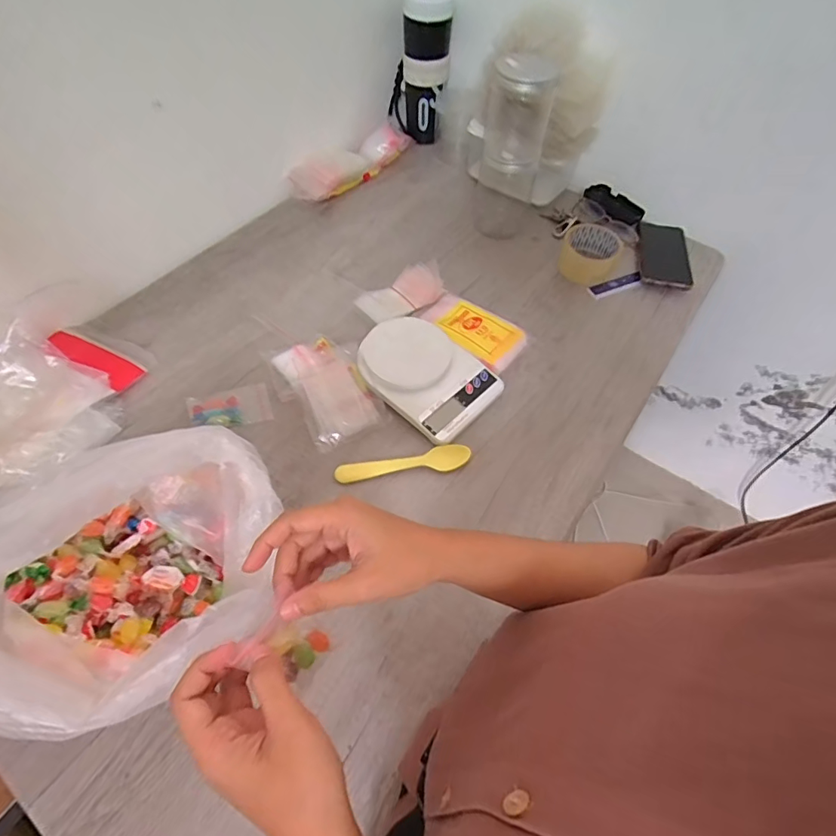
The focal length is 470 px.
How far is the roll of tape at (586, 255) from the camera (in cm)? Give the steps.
Endpoints: (560, 251), (622, 251)
Physical size ~ 9.7 cm
Apparent size = 622 - 560 = 62 px
Distance from the camera = focal length * physical size / apparent size = 470 * 9.7 / 62 = 73.5 cm
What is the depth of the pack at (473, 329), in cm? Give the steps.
Endpoints: (439, 299), (516, 357)
Physical size ~ 13.4 cm
Apparent size = sqrt((516 - 439)**2 + (357 - 299)**2) = 96 px
Distance from the camera = focal length * physical size / apparent size = 470 * 13.4 / 96 = 65.6 cm
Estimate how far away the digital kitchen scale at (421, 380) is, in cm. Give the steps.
Endpoints: (371, 329), (477, 418)
Physical size ~ 17.6 cm
Apparent size = sqrt((477 - 371)**2 + (418 - 329)**2) = 138 px
Distance from the camera = focal length * physical size / apparent size = 470 * 17.6 / 138 = 59.9 cm
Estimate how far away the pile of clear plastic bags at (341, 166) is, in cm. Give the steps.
Endpoints: (291, 190), (409, 138)
Physical size ~ 23.7 cm
Apparent size = sqrt((409 - 291)**2 + (190 - 138)**2) = 129 px
Distance from the camera = focal length * physical size / apparent size = 470 * 23.7 / 129 = 86.3 cm
